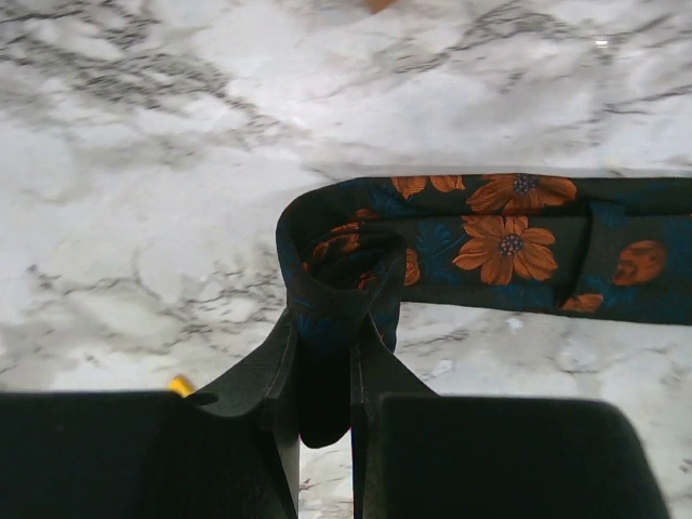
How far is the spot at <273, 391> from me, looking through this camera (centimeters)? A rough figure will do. 8 cm.
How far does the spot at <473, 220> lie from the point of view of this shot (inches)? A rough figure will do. 7 in.
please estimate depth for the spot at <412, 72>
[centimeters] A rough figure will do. 17 cm.
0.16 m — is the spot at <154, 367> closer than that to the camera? No.
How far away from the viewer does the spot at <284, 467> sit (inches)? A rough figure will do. 3 in.
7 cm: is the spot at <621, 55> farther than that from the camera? Yes.
